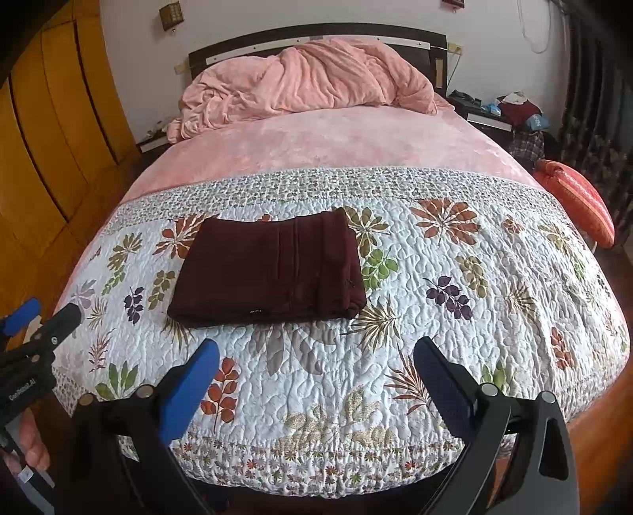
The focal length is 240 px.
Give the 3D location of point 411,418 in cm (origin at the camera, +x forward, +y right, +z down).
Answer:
(25.0, 12.1, 18.8)

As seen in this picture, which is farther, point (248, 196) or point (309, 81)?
point (309, 81)

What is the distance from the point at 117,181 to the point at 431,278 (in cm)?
241.4

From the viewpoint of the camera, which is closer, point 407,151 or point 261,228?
point 261,228

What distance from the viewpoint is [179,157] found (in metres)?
0.885

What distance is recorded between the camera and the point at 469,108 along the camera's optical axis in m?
1.194

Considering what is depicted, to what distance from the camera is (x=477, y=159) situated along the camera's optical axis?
656 mm

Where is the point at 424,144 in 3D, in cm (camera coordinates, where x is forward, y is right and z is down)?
(72.4, 38.8, -44.9)

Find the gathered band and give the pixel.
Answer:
(317, 254)

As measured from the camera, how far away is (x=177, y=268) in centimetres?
44.5

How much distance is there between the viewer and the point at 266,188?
1.925 feet

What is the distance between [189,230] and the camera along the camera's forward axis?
0.518 m

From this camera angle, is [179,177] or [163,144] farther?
[163,144]

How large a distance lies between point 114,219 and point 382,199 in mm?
883

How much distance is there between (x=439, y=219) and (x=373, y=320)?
11.16 inches

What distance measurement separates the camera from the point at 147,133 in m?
1.368

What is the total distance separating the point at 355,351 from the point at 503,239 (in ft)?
1.345

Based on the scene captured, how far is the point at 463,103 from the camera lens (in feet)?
4.056
